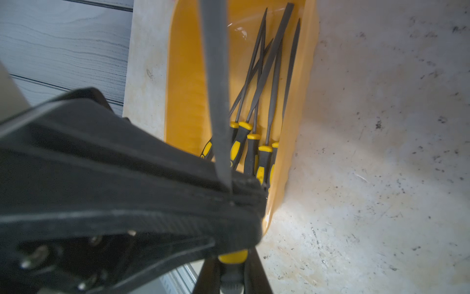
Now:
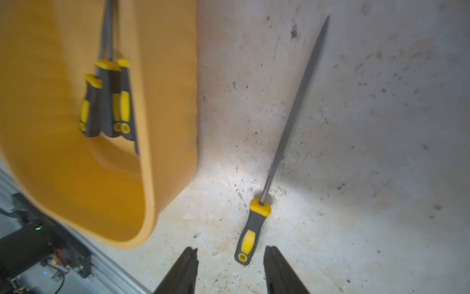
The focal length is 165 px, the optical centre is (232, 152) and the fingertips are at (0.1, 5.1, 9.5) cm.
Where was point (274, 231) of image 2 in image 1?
[343, 272]
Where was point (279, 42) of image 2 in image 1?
[365, 129]
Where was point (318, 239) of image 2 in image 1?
[389, 292]
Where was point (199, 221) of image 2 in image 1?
[272, 245]
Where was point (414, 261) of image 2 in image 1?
out of view
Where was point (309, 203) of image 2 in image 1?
[381, 255]
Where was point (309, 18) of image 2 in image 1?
[392, 118]
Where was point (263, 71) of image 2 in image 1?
[349, 145]
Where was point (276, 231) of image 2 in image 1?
[345, 273]
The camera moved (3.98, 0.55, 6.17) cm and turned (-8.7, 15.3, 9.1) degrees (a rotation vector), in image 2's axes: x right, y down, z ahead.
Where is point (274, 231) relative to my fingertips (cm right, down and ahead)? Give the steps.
Same point in image 1: (343, 272)
Lens distortion: small
With the camera's turn undone = (343, 272) rotated by (8.7, -15.3, -9.1) degrees = (294, 213)
Parallax in x = 294 - 274 = 20 px
Pixels from centre = 294 - 232 = 62 px
Depth = (focal length * move right - pixels from centre * move ahead) / parallax = (165 * 3.98 - 62 * 6.17) / 20 = (656.7 - 382.54) / 20 = 274.16 / 20 = 13.7 cm
Right of the camera: about 3.5 cm
Down from the camera: about 6.1 cm
From the fingertips = (right, down, depth) - fingertips = (3.5, 6.1, 13.7) - (0.1, 5.1, 9.5) = (3.4, 1.0, 4.2) cm
Between the fingers? no
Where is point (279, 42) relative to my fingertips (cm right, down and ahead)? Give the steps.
Same point in image 1: (365, 129)
Lens distortion: small, but non-square pixels can throw off triangulation
Depth by eye: about 10.1 cm
Right of the camera: about 2.9 cm
Down from the camera: about -6.3 cm
From the fingertips = (right, down, depth) - fingertips = (2.9, -6.3, 10.1) - (0.1, 5.1, 9.5) = (2.8, -11.4, 0.6) cm
Between the fingers? no
